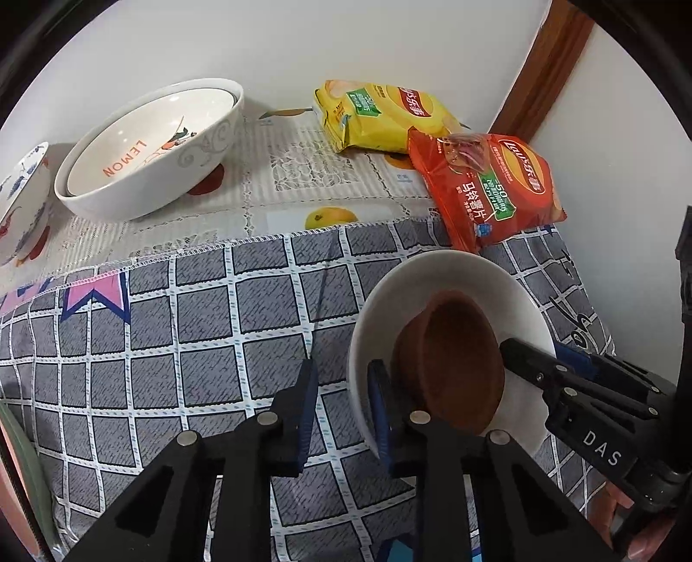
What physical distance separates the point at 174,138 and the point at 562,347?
1.310 ft

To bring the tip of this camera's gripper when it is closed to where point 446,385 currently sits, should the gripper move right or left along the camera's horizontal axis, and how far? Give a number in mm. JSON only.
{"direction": "right", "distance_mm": 53}

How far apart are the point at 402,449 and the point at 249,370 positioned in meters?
0.11

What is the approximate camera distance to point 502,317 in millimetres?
139

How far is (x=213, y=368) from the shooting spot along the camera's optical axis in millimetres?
142

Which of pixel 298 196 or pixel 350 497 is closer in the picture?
pixel 350 497

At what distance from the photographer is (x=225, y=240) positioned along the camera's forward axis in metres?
0.17

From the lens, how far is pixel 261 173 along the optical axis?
8.44 inches

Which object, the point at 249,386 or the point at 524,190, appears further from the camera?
the point at 524,190

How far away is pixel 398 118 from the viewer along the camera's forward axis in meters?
0.22

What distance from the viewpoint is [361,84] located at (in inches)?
8.46

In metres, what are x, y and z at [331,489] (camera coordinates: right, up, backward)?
(-0.006, -0.106, -0.122)

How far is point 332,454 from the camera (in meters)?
0.13

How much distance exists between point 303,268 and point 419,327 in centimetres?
9.5

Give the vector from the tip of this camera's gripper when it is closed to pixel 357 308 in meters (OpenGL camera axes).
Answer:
(0.011, 0.030, -0.039)

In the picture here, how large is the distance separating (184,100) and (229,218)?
183 mm

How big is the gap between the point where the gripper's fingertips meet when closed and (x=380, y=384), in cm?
4.0

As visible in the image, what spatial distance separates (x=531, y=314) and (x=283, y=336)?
0.15m

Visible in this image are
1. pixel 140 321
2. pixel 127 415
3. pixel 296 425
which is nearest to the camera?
pixel 296 425

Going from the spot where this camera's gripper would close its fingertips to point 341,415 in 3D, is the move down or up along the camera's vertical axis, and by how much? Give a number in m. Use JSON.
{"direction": "down", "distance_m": 0.031}

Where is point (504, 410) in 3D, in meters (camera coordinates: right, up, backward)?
(0.095, -0.064, -0.126)

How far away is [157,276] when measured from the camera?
15.2 centimetres

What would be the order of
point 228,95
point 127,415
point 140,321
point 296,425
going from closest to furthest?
1. point 296,425
2. point 127,415
3. point 140,321
4. point 228,95

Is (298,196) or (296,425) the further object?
(298,196)

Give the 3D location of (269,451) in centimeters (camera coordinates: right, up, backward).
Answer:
(-1.9, -3.9, -6.0)

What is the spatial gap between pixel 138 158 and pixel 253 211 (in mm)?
175

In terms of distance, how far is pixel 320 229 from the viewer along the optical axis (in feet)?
0.60
